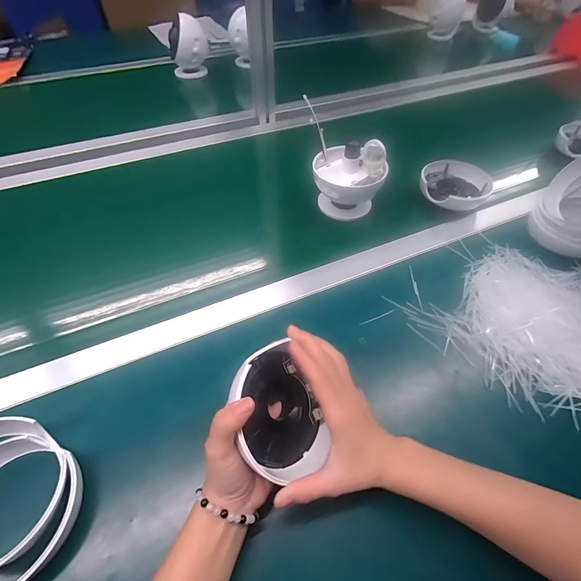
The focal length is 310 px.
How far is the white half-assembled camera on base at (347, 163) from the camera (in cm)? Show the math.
Edge pixels: (307, 96), (322, 212)
Physical span ≈ 19.8 cm
Apparent span = √((322 − 307)² + (212 − 96)²) = 117 px
Depth = focal length × physical span ÷ apparent span = 310 × 19.8 ÷ 117 = 52.5 cm
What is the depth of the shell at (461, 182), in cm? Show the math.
Edge pixels: (419, 186), (493, 186)
Physical span ≈ 13.1 cm
Apparent span = 493 − 419 = 74 px
Depth = focal length × physical span ÷ apparent span = 310 × 13.1 ÷ 74 = 54.9 cm
